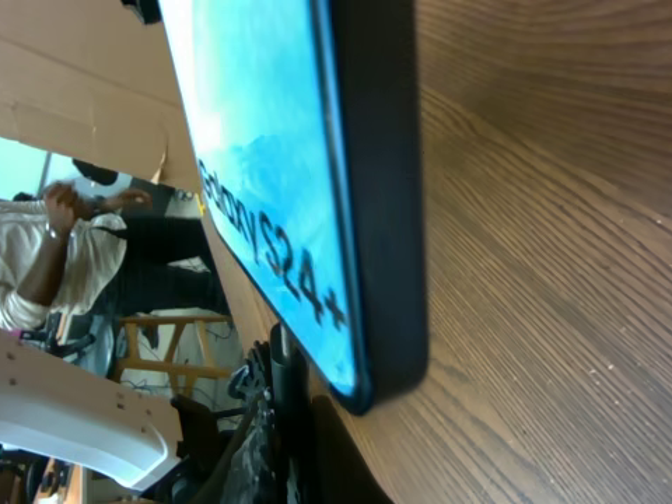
Query: the depth at the surface at (503,256)?
(A) 231 millimetres (B) 342 millimetres
Result: B
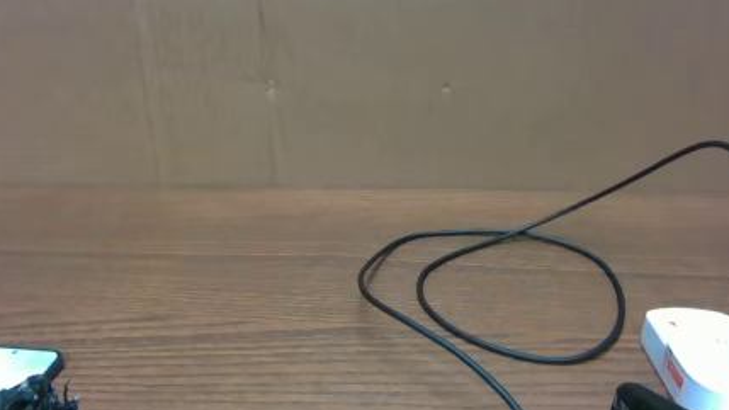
Query: the depth at the surface at (607,136)?
(A) 583 millimetres (B) 312 millimetres (C) 1088 millimetres
Result: A
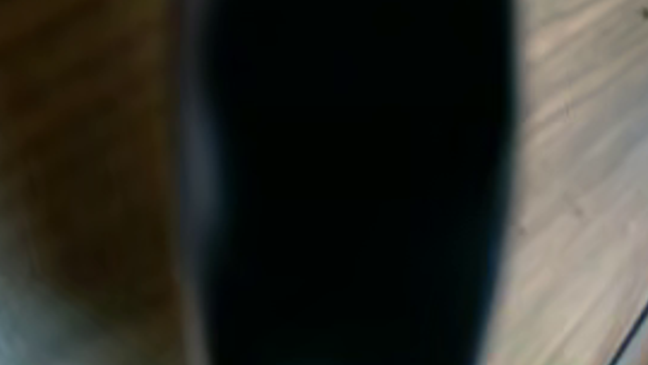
Query: the depth at the surface at (87,42)?
(A) 52 millimetres (B) 105 millimetres
Result: B
